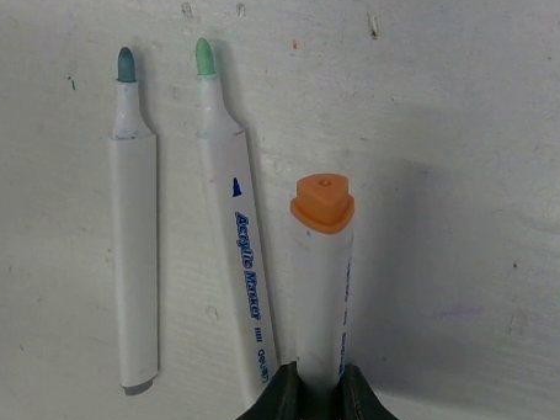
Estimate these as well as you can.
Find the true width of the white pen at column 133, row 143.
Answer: ~11 millimetres
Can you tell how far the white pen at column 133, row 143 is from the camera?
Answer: ~123 millimetres
